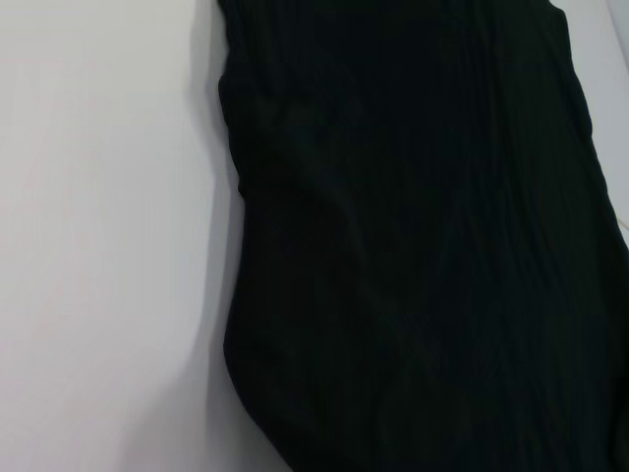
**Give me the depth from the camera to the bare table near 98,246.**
18.7 cm

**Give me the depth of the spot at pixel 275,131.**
25.8 cm

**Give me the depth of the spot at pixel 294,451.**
21.5 cm

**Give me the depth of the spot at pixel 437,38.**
43.2 cm

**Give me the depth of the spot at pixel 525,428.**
34.7 cm

